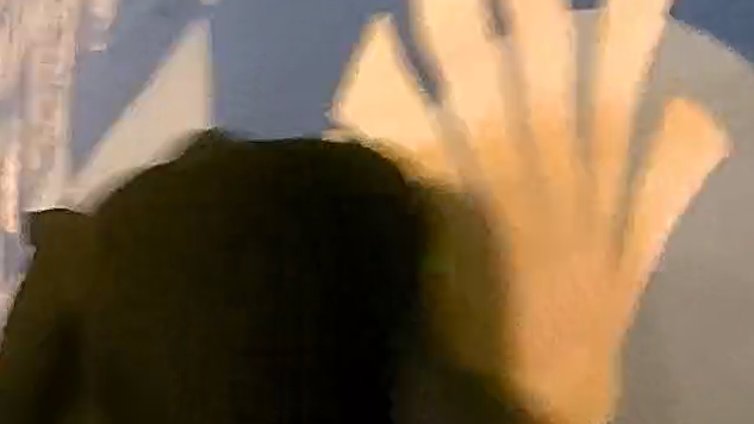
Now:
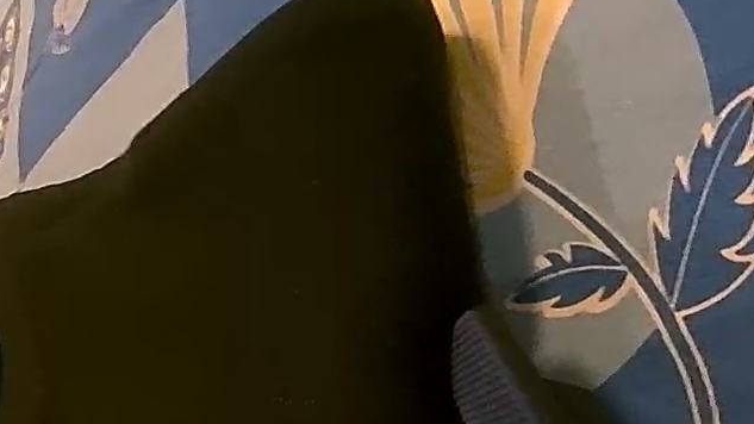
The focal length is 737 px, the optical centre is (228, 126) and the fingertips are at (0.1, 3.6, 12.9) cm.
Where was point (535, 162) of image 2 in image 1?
[618, 416]
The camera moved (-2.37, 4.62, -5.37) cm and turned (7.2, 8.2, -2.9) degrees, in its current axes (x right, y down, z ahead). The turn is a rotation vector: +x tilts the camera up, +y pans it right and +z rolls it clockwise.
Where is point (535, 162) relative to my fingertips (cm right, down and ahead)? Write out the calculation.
Same point in image 1: (618, 416)
Lens distortion: too large to triangulate
Depth by eye ≈ 14.0 cm
Right of the camera ≈ 6.2 cm
Down from the camera ≈ 0.7 cm
From the fingertips = (right, down, depth) - fingertips = (6.2, 0.7, 14.0) - (0.1, 3.6, 12.9) = (6.1, -2.9, 1.1) cm
Between the fingers? no
